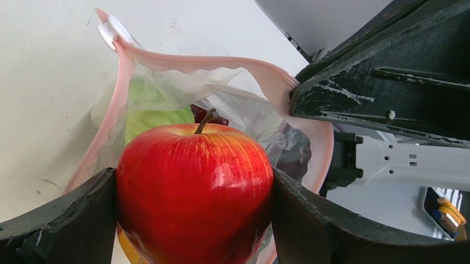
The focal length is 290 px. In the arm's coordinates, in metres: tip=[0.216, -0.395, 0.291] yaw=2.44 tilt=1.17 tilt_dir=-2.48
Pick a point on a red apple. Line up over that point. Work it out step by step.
Red apple: at (196, 172)
Where the gripper would land: (196, 176)
Gap right in the picture ≈ -0.019 m
Gap up in the picture ≈ -0.003 m
Picture right, in the arm's axes = (cos(yaw), sin(yaw)) = (cos(2.44), sin(2.44)) = (-0.764, 0.645)
Picture up, in the arm's axes = (-sin(yaw), cos(yaw)) = (-0.645, -0.764)
Move = gap right × picture right + gap up × picture up = -0.019 × (-0.764, 0.645) + (-0.003) × (-0.645, -0.764) = (0.016, -0.010) m
Goal = tip + move = (0.216, -0.395) + (0.016, -0.010) = (0.232, -0.405) m
Distance to move = √(0.016² + (-0.010)²) = 0.019 m
Lined up before moving (within 0.02 m)? 0.019 < 0.02, so yes
